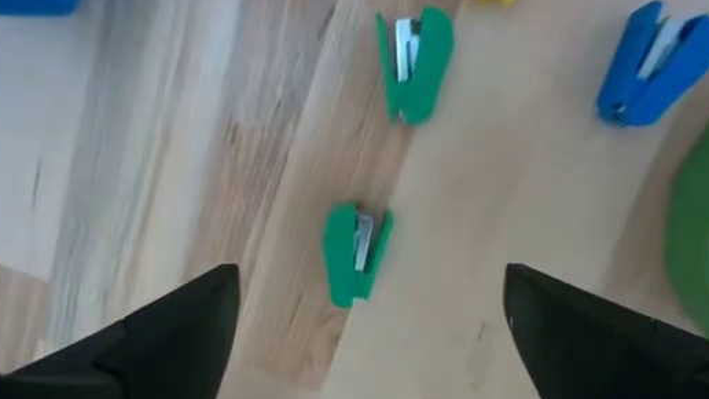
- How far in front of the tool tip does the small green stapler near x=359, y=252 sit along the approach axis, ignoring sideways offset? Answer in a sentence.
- Only counting the approach direction, the small green stapler near x=359, y=252 is forward of the fingertip plane by 53 millimetres.
